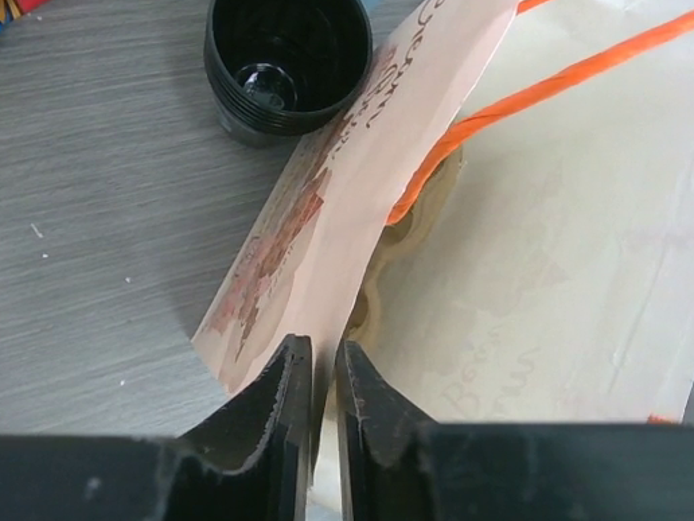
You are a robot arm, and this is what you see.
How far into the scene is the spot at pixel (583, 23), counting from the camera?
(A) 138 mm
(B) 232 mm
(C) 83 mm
(B) 232 mm

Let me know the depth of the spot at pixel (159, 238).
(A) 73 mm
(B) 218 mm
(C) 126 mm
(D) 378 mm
(D) 378 mm

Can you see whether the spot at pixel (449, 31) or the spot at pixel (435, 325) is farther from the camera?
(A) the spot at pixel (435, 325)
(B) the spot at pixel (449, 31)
(A) the spot at pixel (435, 325)

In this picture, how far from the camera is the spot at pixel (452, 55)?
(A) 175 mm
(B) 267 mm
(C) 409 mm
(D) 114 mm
(A) 175 mm

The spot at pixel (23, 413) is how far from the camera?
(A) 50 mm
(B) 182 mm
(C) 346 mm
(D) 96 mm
(C) 346 mm

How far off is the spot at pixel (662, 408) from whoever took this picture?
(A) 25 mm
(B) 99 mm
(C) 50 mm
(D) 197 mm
(D) 197 mm

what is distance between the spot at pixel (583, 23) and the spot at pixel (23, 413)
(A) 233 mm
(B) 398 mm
(B) 398 mm

